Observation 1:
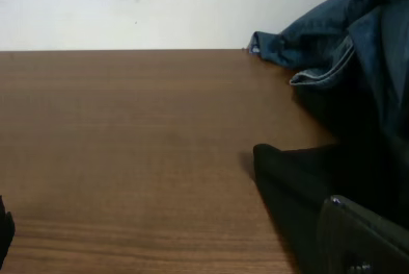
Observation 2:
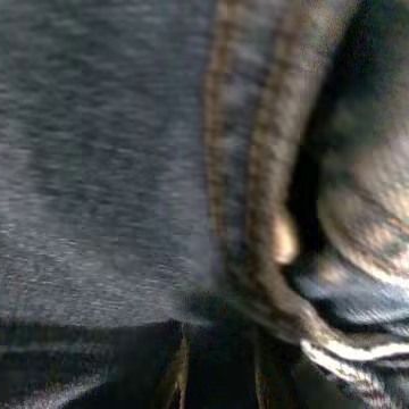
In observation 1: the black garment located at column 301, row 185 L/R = right
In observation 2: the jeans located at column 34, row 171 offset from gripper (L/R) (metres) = left: 0.043
